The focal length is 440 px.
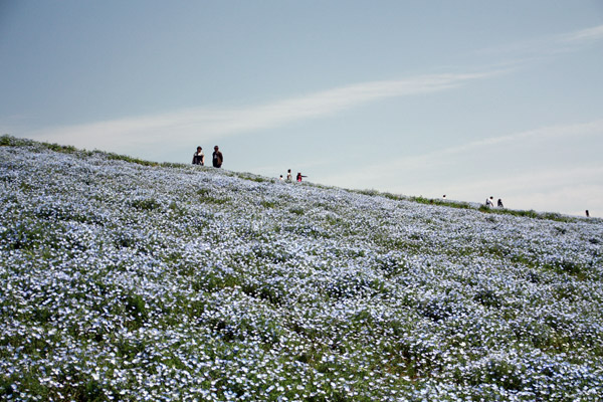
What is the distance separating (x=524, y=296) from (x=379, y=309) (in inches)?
161

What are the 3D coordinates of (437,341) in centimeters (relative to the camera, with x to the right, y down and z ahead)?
(230, 237, 750)

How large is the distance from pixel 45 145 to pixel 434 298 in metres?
26.0

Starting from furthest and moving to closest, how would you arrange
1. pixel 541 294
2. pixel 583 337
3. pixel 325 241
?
pixel 325 241
pixel 541 294
pixel 583 337

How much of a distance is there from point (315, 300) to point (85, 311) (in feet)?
12.9

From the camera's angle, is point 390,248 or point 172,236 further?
point 390,248

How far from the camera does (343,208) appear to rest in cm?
1875

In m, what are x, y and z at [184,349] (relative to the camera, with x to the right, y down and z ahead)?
(-1.62, 2.05, 6.14)

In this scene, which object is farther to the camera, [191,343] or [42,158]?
[42,158]

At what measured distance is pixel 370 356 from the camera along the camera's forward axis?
22.4ft

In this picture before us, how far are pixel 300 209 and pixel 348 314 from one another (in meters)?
8.95

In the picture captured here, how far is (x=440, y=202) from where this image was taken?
31859mm

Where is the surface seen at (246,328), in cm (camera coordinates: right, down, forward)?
(-88, 205, 716)

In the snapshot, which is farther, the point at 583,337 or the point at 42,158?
the point at 42,158

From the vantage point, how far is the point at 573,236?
19359 millimetres

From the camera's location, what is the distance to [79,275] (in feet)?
24.9

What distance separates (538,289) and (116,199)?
12323mm

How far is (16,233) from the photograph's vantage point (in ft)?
31.6

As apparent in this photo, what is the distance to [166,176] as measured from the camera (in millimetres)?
20734

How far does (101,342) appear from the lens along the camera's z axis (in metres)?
6.24

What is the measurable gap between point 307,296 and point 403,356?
2150 millimetres

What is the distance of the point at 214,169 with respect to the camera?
94.7ft

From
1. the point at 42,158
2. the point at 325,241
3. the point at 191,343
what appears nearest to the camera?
the point at 191,343
